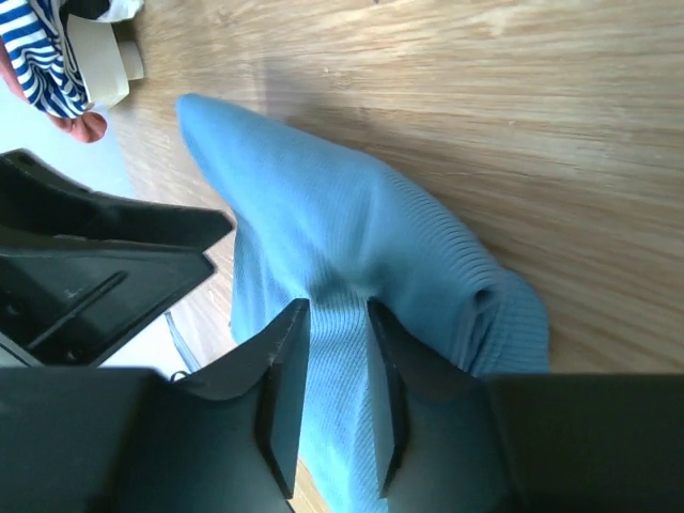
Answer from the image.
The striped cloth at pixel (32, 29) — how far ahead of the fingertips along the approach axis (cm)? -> 19.8 cm
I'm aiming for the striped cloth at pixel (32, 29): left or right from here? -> Left
